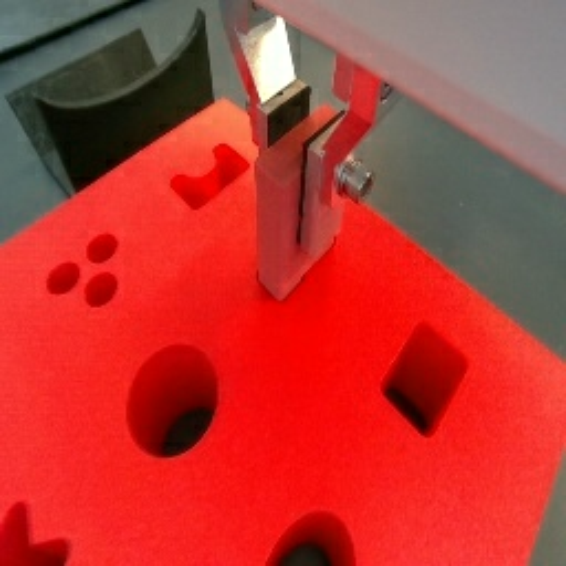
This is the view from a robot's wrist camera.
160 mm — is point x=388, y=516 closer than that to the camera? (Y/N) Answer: Y
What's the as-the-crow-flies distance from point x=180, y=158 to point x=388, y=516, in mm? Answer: approximately 172 mm
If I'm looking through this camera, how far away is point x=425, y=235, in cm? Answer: approximately 24.4 cm
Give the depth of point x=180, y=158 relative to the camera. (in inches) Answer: approximately 8.0 in
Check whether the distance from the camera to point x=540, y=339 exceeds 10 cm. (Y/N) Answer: Y
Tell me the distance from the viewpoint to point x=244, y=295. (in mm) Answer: approximately 157 mm
